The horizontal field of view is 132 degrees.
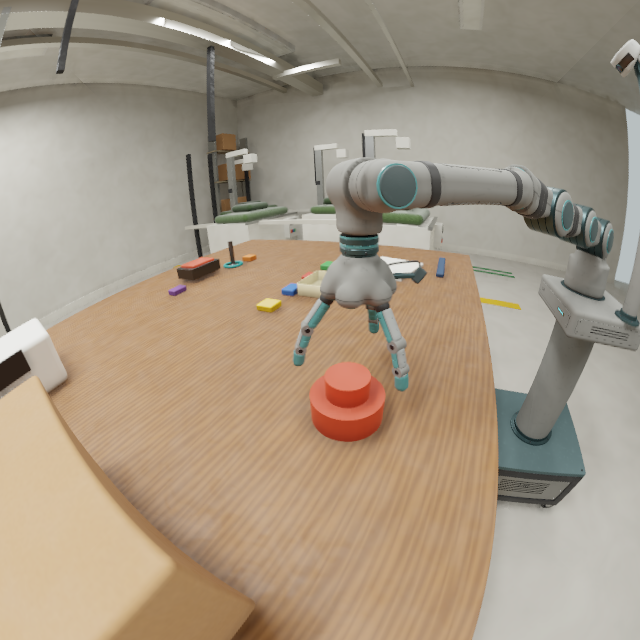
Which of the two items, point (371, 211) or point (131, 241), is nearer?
point (371, 211)

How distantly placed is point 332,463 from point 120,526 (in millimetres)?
306

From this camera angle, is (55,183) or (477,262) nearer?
(55,183)

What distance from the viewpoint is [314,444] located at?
15.54 inches

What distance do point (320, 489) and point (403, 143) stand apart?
3.749 meters

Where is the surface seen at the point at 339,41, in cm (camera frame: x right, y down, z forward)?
(24.7, -353.0, 224.2)

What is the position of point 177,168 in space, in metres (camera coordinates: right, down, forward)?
(-2.866, -3.047, 4.495)

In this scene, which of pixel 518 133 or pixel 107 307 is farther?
pixel 518 133

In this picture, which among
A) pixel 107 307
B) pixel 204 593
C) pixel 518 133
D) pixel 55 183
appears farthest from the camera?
pixel 518 133

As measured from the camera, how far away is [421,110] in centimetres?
391.9

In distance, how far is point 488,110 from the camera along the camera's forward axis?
3355mm

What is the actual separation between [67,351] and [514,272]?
512.5cm

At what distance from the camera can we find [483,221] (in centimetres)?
438.1

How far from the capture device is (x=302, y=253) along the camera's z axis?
4.941 ft

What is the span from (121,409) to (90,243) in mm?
4598

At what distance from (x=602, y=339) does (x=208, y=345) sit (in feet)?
3.431

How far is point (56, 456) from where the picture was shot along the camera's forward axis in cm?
13.1

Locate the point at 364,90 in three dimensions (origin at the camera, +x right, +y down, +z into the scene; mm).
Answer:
(883, -4553, 4137)

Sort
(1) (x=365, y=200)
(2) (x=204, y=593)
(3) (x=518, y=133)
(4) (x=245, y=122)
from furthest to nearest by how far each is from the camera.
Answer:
(4) (x=245, y=122) > (3) (x=518, y=133) > (1) (x=365, y=200) > (2) (x=204, y=593)

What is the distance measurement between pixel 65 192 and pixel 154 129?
2.106m

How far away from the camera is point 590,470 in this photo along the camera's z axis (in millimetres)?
796

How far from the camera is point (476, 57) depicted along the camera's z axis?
8.596ft

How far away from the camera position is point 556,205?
1.175 feet
